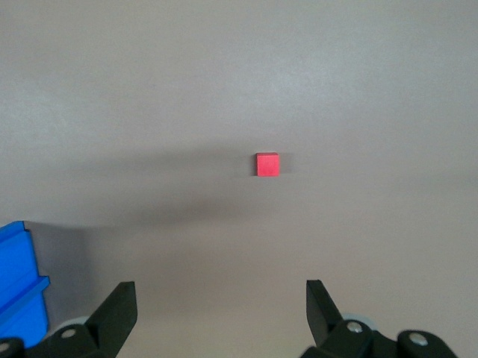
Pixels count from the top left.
Give me the depth of the blue bin.
a) 922 millimetres b) 508 millimetres
b)
Range to the red cube?
a) 262 millimetres b) 474 millimetres
b)
will need to grip the red cube, how wide is it
a) 58 millimetres b) 25 millimetres c) 38 millimetres
c)
